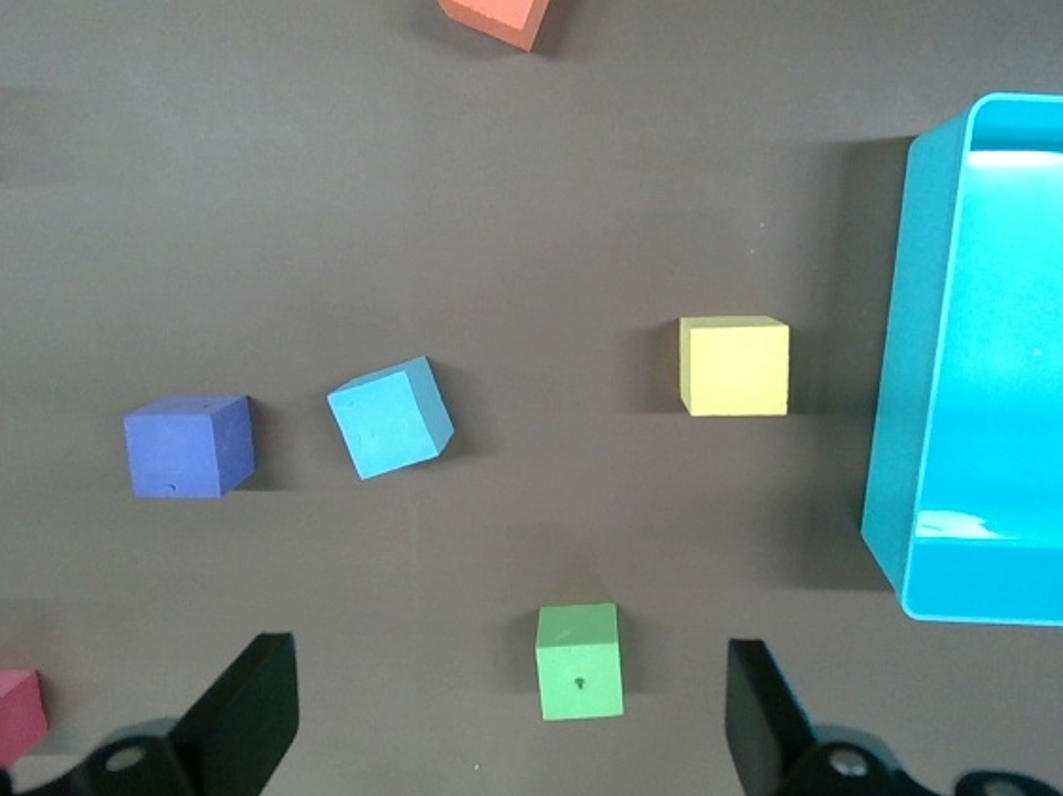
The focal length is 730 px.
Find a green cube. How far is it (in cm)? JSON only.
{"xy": [579, 658], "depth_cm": 53.0}
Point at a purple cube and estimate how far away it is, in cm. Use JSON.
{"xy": [190, 445], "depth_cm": 50.1}
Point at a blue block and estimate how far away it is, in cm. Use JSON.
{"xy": [388, 416], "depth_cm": 49.4}
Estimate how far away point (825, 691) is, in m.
0.592
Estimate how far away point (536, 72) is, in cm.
50.0
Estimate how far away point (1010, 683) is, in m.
0.587
